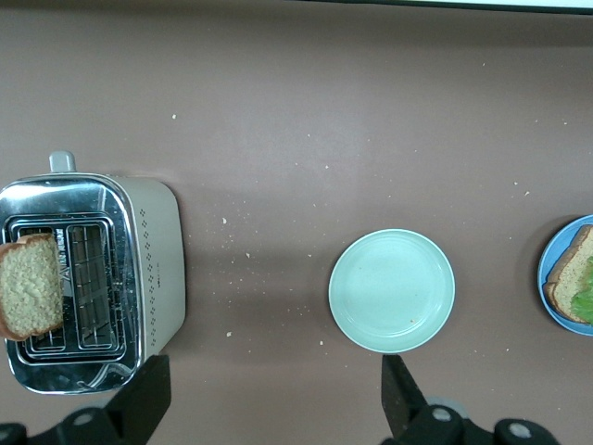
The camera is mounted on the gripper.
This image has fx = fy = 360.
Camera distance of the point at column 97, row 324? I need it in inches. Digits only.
16.1

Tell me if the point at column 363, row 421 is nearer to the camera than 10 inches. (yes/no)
no

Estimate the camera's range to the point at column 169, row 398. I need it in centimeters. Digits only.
15.2

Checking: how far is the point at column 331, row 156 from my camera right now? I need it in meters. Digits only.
0.560

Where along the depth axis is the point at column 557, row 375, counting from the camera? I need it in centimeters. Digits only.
60.1

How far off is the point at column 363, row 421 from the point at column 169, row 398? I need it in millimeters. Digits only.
544

